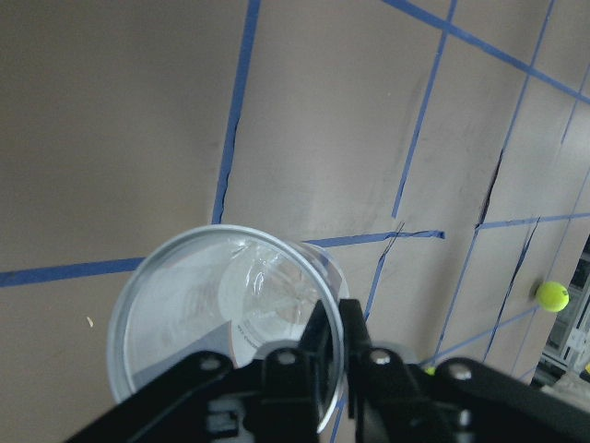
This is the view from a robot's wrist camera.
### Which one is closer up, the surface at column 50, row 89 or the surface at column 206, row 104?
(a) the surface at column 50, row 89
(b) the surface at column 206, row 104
(a) the surface at column 50, row 89

